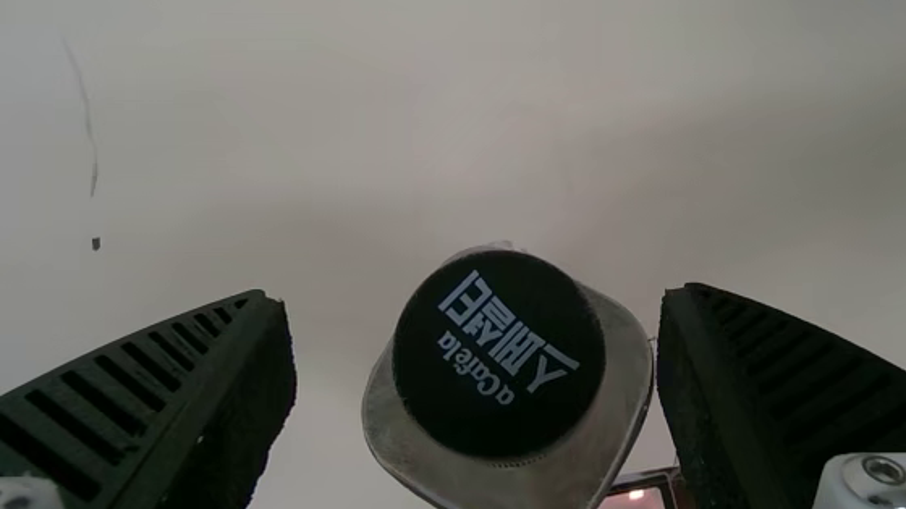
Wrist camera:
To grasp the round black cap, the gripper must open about 3.7cm.
